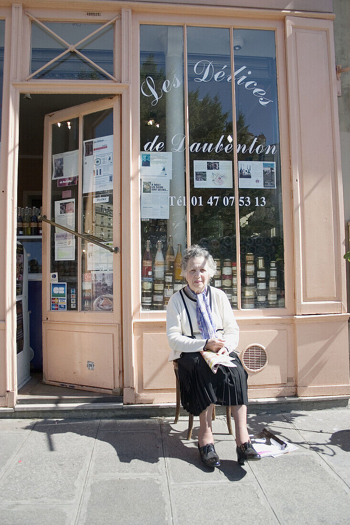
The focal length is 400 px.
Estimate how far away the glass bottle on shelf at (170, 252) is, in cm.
392.2
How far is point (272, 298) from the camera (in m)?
3.928
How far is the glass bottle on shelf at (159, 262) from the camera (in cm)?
388.9
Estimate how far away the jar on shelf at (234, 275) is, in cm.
395.3
